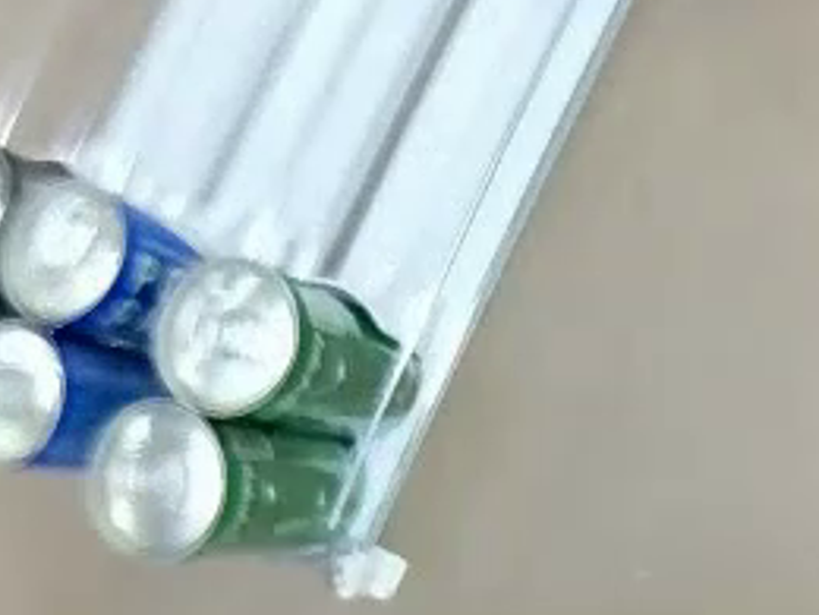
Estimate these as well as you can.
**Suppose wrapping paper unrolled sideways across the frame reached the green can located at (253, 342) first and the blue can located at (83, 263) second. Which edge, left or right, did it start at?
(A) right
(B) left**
(A) right

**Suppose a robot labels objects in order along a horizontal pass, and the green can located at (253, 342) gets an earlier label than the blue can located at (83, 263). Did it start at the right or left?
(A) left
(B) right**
(B) right

